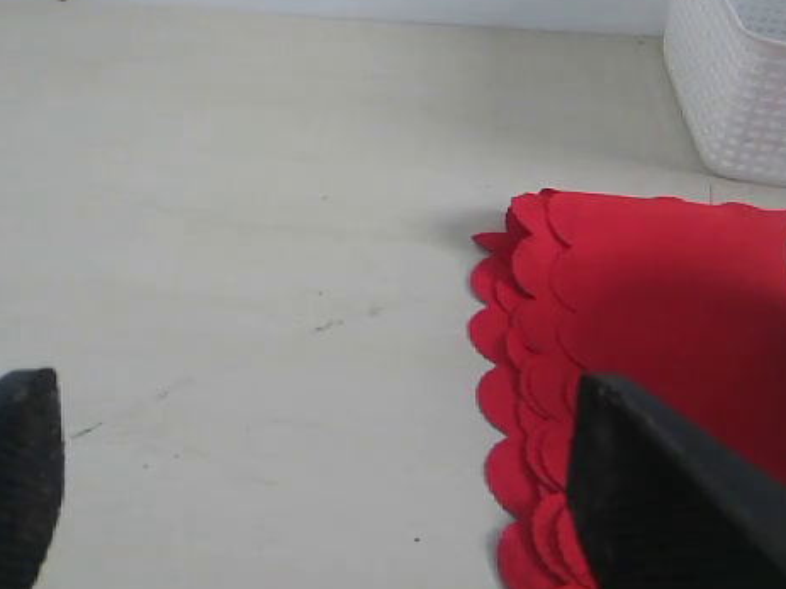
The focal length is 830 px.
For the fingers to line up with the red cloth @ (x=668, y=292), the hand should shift 14.5 cm to the right.
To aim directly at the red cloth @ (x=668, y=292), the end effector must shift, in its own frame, down.
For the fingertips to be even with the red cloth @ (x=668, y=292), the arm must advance 21.5 cm.
